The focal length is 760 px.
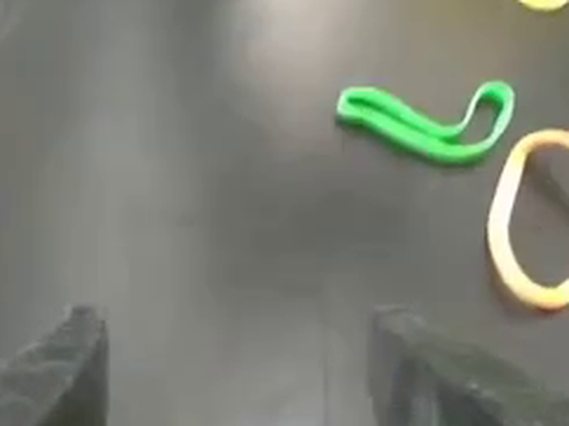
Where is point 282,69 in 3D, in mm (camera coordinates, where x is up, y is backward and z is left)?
(58, -305, 2)

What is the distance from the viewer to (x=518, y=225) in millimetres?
284

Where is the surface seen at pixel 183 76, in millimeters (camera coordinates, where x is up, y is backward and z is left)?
(54, -296, 40)

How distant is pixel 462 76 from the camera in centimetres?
31.7

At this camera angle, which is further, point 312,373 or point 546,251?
point 546,251

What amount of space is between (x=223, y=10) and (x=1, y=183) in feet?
0.395

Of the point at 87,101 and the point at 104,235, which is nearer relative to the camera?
the point at 104,235

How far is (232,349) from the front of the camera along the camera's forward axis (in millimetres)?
242

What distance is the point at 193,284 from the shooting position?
0.824 feet

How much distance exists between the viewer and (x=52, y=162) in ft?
0.873

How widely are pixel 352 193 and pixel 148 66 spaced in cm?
9.4

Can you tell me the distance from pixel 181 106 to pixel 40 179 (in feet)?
0.200

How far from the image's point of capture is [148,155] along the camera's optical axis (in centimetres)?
27.4

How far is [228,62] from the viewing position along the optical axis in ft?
0.993

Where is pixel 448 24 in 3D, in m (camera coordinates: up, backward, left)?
(0.079, -0.331, -0.067)

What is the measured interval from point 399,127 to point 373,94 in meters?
0.016

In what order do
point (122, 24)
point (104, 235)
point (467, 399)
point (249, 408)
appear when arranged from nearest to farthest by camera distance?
point (467, 399) → point (249, 408) → point (104, 235) → point (122, 24)

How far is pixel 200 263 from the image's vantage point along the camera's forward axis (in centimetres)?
25.5

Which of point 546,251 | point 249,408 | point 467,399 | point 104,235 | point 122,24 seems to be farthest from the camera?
point 122,24

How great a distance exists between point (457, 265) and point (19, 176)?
15.6 cm

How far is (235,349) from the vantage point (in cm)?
24.2

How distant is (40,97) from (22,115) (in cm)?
1.1

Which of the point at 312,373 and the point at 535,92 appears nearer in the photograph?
the point at 312,373
